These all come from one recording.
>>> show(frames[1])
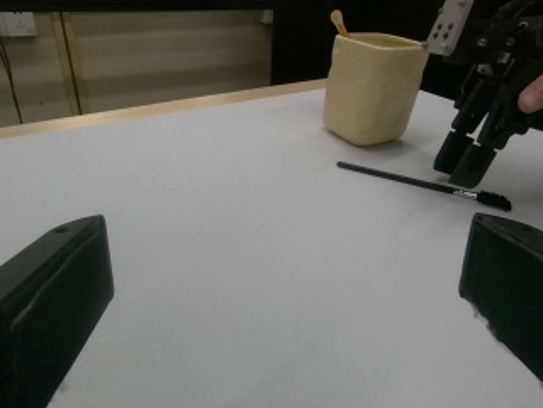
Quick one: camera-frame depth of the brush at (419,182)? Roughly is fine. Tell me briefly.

Around 37 cm.

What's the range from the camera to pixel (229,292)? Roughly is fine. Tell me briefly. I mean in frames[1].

It's about 23 cm away.

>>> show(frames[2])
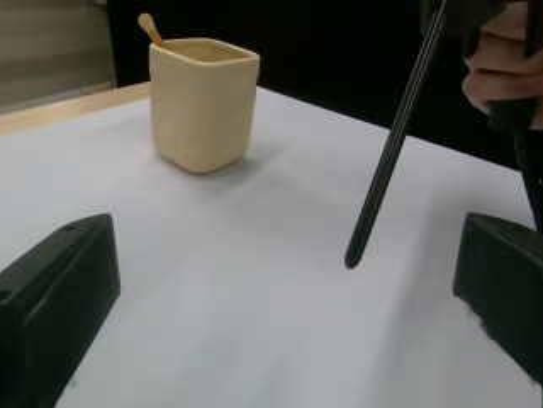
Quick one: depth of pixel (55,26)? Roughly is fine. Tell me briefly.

I'd say 140 cm.

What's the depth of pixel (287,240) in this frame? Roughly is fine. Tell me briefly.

Depth: 30 cm.

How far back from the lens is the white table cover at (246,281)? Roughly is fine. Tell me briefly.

Its depth is about 26 cm.

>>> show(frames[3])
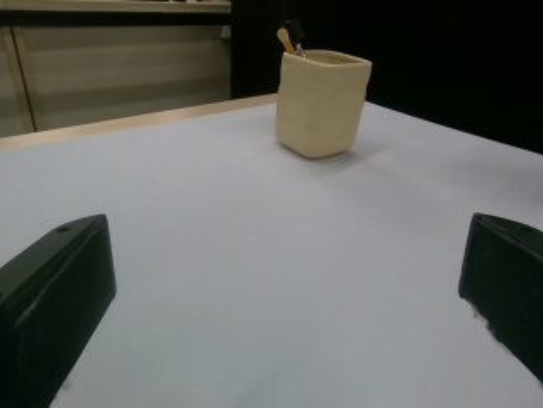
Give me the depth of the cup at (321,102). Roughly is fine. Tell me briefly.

40 cm, roughly.

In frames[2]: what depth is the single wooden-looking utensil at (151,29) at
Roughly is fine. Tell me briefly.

The single wooden-looking utensil at (151,29) sits about 32 cm away.

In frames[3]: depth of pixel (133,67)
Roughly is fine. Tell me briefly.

Pixel (133,67) sits about 153 cm away.

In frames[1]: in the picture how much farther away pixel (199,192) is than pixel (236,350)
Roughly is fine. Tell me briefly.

The gap is 13 cm.

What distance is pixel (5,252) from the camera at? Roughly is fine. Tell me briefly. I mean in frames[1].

24 cm from the camera.

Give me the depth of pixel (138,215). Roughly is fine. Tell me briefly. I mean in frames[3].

It's about 31 cm away.

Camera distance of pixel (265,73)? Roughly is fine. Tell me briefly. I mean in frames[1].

The depth is 194 cm.

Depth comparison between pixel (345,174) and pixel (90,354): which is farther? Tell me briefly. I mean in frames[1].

I'd go with pixel (345,174).

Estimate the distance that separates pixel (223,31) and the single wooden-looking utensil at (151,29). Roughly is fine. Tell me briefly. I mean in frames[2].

Roughly 93 cm.

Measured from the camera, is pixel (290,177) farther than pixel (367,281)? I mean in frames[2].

Yes.

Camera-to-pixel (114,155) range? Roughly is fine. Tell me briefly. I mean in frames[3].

That's 40 cm.

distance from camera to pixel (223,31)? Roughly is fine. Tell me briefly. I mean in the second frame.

About 115 cm.

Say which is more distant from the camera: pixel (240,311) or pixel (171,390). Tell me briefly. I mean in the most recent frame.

Pixel (240,311) lies farther out.

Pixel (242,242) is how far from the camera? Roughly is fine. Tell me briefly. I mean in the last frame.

Approximately 29 cm.

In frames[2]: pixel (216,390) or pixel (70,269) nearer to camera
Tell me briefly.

Pixel (70,269) is nearer the lens.

